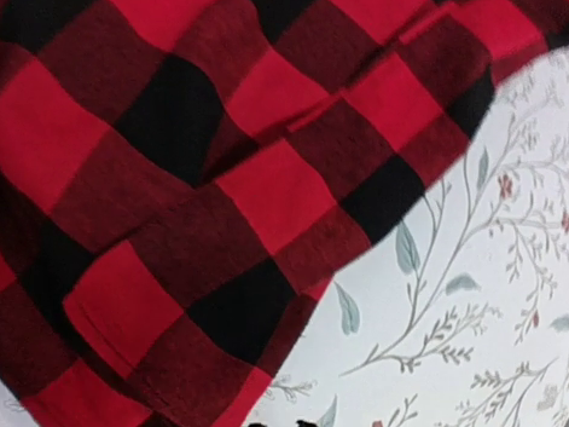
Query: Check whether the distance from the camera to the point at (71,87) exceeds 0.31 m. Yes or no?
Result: no
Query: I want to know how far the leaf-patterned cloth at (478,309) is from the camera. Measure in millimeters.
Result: Looks like 217 mm.
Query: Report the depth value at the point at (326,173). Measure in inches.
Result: Maybe 7 in.
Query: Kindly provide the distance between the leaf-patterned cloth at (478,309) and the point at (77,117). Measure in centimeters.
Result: Around 22 cm, point to point.
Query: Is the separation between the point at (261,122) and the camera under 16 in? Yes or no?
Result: yes
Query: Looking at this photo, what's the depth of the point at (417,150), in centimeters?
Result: Depth: 19 cm.
